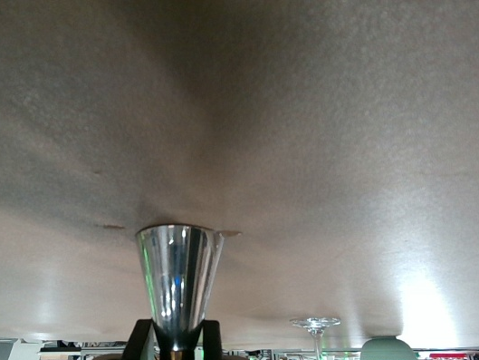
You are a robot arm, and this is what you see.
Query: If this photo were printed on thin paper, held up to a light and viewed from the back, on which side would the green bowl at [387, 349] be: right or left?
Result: Left
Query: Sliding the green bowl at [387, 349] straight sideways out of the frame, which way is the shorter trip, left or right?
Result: Right
